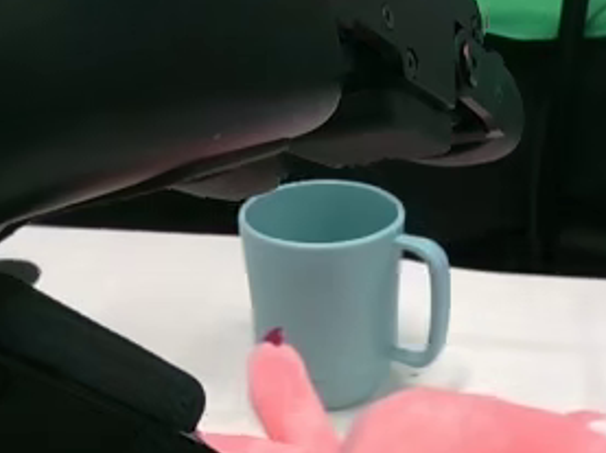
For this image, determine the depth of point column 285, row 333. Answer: Somewhere near 41.8cm.
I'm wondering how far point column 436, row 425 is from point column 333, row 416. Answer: Somewhere around 18.6cm.
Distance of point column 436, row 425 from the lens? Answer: Its depth is about 25.0cm.
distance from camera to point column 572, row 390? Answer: It's roughly 45.2cm from the lens.
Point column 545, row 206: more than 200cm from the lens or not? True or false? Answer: false
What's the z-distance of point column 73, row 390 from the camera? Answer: Approximately 9.4cm.
